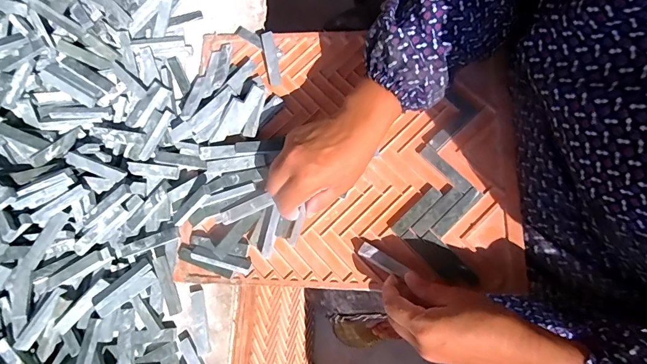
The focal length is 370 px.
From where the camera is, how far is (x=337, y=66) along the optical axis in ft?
1.417

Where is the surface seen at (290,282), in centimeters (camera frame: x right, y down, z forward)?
(-3.5, 10.6, 38.8)

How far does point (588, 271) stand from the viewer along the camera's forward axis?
1.117 ft

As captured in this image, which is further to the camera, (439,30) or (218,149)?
(218,149)

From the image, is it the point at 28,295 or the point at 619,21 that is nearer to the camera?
the point at 619,21

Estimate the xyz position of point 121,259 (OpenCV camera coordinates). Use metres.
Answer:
(-0.221, 0.085, 0.403)

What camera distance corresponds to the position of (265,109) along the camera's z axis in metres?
0.424

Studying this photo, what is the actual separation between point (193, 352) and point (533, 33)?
425 millimetres

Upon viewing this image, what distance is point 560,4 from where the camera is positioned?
0.944ft

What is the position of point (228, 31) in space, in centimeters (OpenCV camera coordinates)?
(-12.0, -19.0, 46.6)

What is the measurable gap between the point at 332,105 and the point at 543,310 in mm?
316

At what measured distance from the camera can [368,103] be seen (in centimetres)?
33.4

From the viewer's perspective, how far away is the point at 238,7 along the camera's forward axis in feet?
1.539

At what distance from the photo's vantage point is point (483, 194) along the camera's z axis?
15.22 inches

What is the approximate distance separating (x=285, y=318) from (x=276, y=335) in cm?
5.0

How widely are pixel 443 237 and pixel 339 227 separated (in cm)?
10.9

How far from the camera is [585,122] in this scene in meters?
0.254

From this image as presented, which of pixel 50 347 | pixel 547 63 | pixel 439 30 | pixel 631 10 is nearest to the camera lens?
pixel 631 10

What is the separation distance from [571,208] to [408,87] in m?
0.190

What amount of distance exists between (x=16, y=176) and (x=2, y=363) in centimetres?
18.4

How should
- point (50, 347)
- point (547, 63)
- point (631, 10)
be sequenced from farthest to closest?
point (50, 347) > point (547, 63) > point (631, 10)

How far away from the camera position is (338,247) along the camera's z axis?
1.292 feet

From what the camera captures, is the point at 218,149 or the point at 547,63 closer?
the point at 547,63
